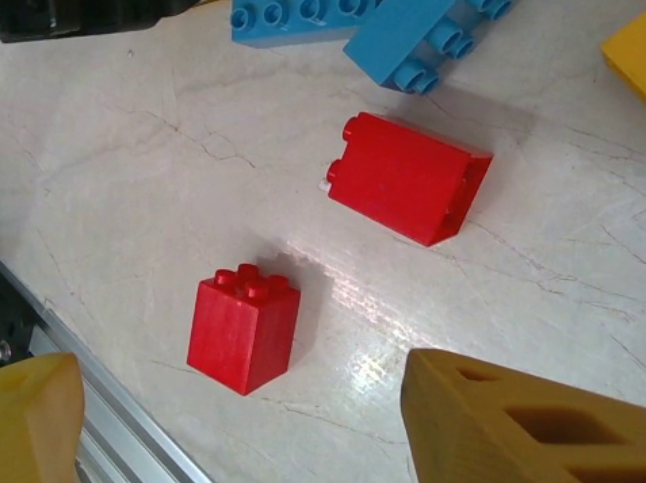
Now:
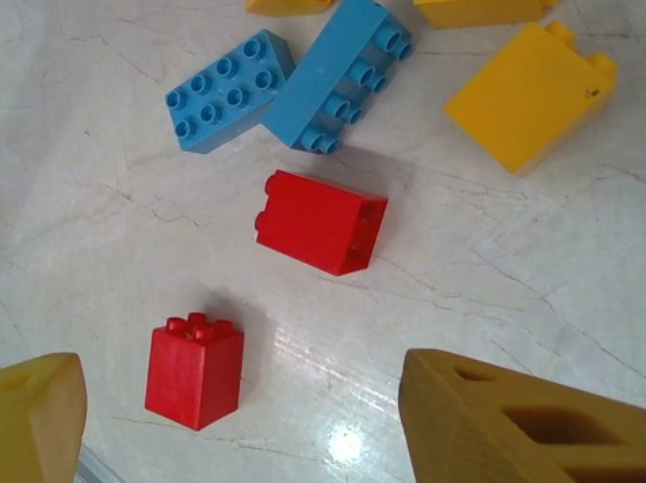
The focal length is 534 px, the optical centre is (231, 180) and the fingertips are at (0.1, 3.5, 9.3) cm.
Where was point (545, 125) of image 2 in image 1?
out of view
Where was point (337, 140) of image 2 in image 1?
[437, 78]
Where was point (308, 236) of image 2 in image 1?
[394, 195]
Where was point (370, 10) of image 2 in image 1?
out of view
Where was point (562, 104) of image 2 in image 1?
out of view
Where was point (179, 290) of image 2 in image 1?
[229, 236]
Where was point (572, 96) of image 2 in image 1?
out of view
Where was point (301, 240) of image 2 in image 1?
[383, 198]
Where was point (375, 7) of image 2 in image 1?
out of view
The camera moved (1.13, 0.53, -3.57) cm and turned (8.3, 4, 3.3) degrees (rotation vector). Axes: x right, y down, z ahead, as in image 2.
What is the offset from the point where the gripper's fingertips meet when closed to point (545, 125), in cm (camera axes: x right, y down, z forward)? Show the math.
Same point in image 1: out of view, so can't triangulate
Depth by eye ≈ 16.4 cm
Right of the camera = (x − centre x) × depth ÷ focal length = (545 − 231) × 16.4 ÷ 534 = 9.6 cm
Down from the camera = (y − centre y) × depth ÷ focal length = (125 − 180) × 16.4 ÷ 534 = -1.7 cm
From the fingertips = (right, down, depth) − fingertips = (9.6, -1.7, 16.4) − (0.1, 3.5, 9.3) = (9.5, -5.2, 7.1) cm
Is that point where the fingertips would close? no
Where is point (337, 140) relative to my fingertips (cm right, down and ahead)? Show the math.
Same point in image 1: (437, 78)
Lens distortion: small
Without the rotation = (437, 78) rotated by (-8.3, -4, -3.3) degrees = (388, 148)
Parallax in x = 388 − 337 = 51 px
Pixels from centre = 388 − 231 = 157 px
Depth = (focal length × move right − pixels from centre × move ahead) ÷ parallax = (534 × 1.13 − 157 × (-3.57)) ÷ 51 = (603.42 − (-560.49)) ÷ 51 = 1163.91 ÷ 51 = 22.8 cm
Right of the camera = (x − centre x) × depth ÷ focal length = (337 − 231) × 22.8 ÷ 534 = 4.5 cm
Down from the camera = (y − centre y) × depth ÷ focal length = (140 − 180) × 22.8 ÷ 534 = -1.7 cm
From the fingertips = (right, down, depth) − fingertips = (4.5, -1.7, 22.8) − (0.1, 3.5, 9.3) = (4.4, -5.2, 13.5) cm
Is that point where the fingertips would close? no
